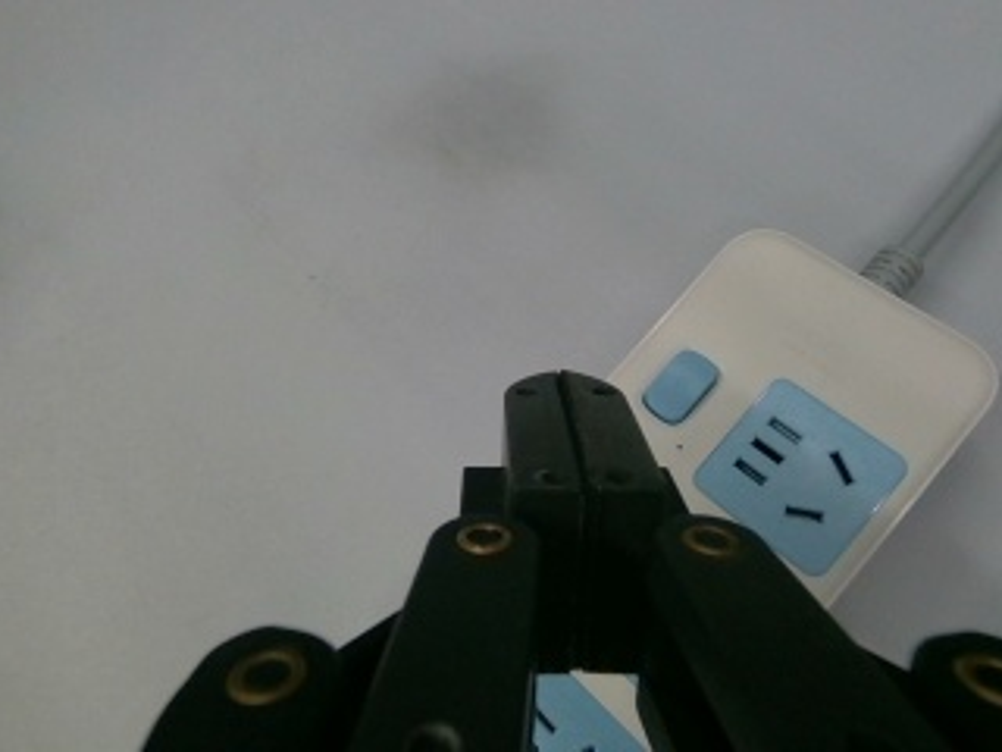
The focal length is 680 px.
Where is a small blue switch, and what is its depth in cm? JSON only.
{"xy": [684, 383], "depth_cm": 16.4}
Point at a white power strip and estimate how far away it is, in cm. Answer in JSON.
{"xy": [809, 393], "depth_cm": 15.7}
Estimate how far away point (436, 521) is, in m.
0.19
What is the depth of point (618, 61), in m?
0.23
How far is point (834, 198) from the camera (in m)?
0.20
